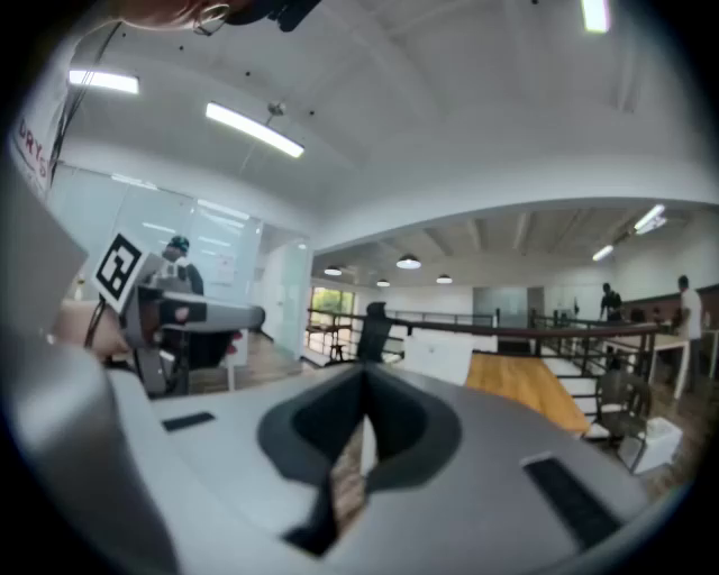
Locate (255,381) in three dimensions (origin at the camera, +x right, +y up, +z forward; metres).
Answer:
(-1.408, -1.306, 1.820)

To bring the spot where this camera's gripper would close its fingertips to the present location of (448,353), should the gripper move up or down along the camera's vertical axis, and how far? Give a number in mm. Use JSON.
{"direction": "down", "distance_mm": 290}

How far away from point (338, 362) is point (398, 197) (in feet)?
7.494

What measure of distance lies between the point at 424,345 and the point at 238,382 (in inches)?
89.90

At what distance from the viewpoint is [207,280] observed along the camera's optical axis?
1926 mm

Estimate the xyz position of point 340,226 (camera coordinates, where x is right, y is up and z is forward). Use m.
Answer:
(-0.387, 1.013, 2.942)

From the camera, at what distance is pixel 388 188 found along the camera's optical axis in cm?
235.5

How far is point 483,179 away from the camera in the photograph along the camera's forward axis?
56.53 inches

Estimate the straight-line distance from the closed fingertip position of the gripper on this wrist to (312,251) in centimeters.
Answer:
345.0

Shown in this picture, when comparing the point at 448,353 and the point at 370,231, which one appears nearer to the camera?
the point at 448,353

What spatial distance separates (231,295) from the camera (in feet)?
7.145

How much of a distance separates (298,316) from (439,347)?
2.756m

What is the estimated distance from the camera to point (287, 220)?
2938mm

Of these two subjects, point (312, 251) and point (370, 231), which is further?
point (312, 251)

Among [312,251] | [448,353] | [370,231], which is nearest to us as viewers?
[448,353]

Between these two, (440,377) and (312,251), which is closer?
(440,377)

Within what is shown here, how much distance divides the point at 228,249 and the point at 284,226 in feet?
3.591

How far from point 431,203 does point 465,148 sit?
915 millimetres

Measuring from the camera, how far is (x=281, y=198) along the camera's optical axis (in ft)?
9.412

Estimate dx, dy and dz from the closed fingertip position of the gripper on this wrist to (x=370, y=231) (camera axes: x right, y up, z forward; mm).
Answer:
(120, 794, 2307)

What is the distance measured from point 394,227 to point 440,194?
2.293 feet

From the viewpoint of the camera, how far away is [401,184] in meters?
2.188

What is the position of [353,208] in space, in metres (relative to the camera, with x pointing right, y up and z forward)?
(-0.160, 1.301, 2.816)

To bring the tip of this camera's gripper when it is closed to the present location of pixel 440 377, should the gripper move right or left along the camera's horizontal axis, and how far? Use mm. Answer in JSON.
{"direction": "right", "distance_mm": 401}

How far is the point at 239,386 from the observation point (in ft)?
5.213

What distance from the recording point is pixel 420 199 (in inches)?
76.52

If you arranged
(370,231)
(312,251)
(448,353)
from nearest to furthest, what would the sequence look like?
1. (448,353)
2. (370,231)
3. (312,251)
